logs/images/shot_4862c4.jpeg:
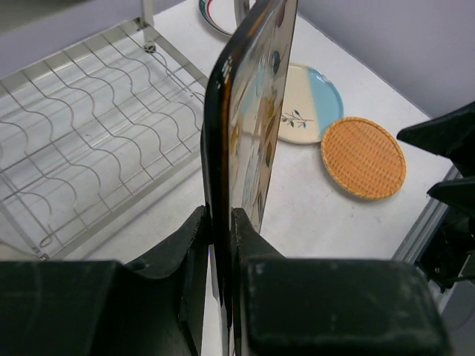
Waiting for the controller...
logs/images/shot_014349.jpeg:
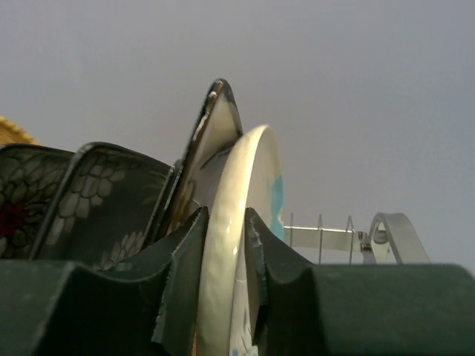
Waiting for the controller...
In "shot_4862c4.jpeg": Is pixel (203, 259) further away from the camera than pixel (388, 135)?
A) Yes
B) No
B) No

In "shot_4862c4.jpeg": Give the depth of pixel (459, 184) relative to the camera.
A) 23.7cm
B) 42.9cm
A) 23.7cm

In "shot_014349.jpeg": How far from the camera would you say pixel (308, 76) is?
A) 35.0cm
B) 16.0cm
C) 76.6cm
A) 35.0cm

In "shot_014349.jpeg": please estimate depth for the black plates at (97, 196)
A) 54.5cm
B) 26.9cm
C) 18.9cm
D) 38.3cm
C) 18.9cm

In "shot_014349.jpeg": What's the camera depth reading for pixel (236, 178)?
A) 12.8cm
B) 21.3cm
A) 12.8cm

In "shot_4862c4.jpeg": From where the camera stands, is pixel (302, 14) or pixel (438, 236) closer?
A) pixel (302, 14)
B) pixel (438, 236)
B) pixel (438, 236)

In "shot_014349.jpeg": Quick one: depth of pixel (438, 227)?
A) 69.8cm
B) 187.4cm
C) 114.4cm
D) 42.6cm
D) 42.6cm

